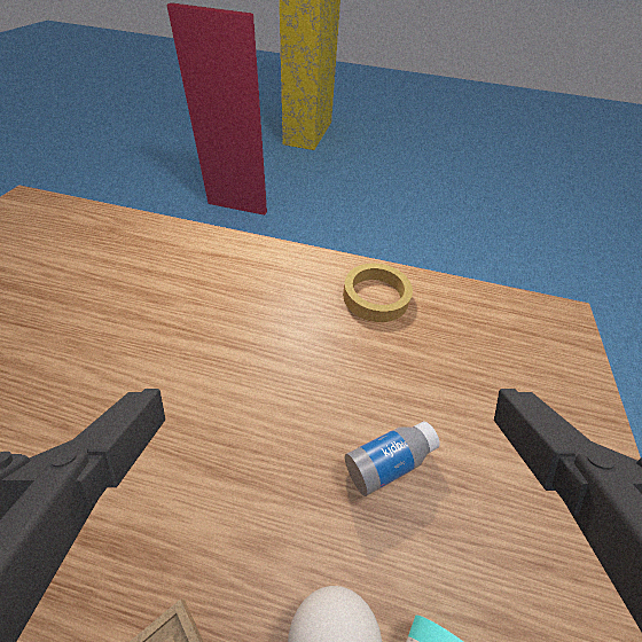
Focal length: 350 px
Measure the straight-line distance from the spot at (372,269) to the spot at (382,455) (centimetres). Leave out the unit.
29.2

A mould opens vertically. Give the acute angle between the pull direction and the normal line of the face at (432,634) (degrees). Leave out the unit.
42

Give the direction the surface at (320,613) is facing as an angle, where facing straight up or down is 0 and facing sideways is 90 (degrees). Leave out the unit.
38

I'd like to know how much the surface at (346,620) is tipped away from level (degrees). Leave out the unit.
25

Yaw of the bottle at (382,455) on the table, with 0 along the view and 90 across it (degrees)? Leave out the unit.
59

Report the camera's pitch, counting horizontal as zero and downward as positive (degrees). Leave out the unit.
50

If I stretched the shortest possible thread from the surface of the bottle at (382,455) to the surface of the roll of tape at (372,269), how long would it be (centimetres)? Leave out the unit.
16.1

